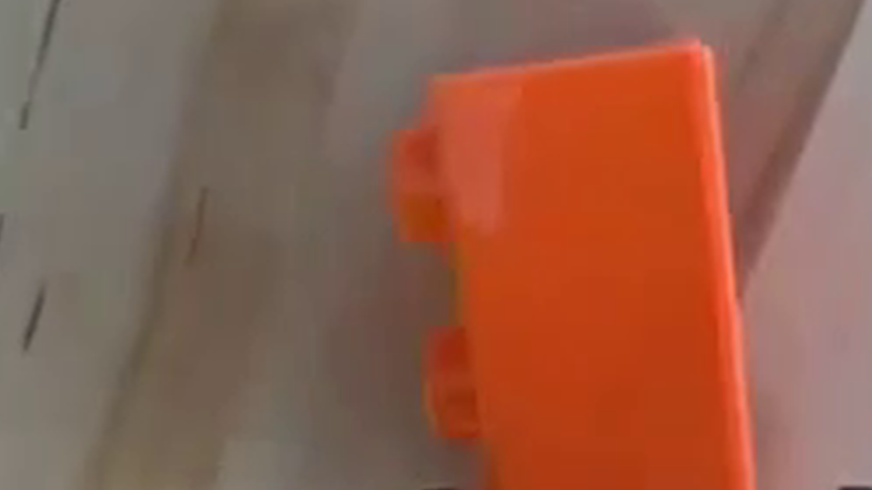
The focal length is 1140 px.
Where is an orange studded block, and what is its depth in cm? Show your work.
Location: (558, 176)
Edge pixels: (487, 470), (749, 444)
Size in pixels = √((749 − 487)² + (470 − 444)²) = 263 px
Physical size ≈ 1.9 cm
Distance = focal length × physical size / size in pixels = 1140 × 1.9 / 263 = 8.2 cm
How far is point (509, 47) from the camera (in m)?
0.11
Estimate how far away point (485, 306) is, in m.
0.08
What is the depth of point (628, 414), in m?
0.08
